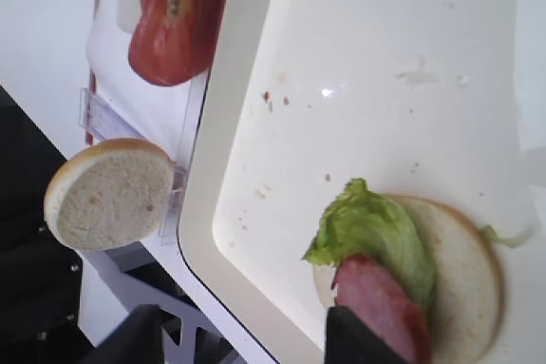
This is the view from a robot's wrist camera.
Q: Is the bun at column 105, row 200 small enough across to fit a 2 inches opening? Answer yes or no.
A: no
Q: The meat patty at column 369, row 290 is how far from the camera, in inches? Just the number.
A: 7.9
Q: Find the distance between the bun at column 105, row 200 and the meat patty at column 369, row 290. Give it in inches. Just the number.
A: 7.5
